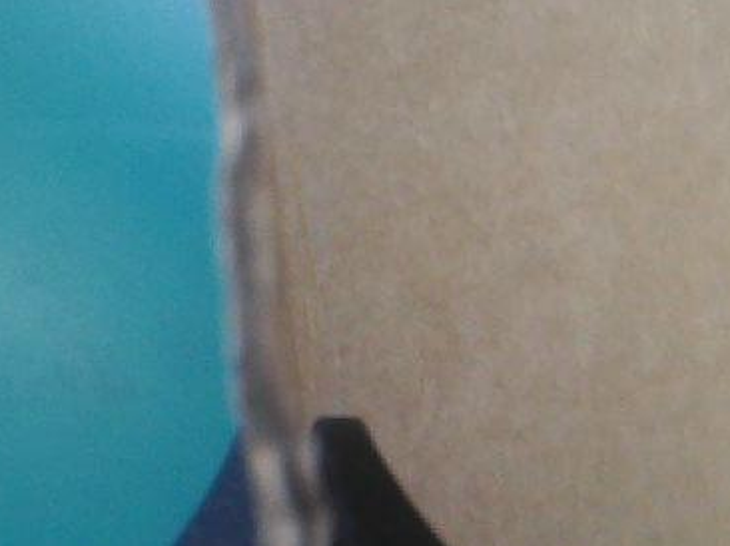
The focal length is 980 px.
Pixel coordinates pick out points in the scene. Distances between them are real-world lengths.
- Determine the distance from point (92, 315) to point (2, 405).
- 1.8 in.
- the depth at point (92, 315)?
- 12.6 in.
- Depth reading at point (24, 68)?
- 12.6 in.
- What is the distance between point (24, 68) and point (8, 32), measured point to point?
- 0.5 in.
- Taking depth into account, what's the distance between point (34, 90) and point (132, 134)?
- 1.5 in.
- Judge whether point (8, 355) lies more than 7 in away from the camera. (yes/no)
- Yes.
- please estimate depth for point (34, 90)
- 12.6 in.
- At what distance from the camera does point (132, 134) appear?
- 12.3 in.
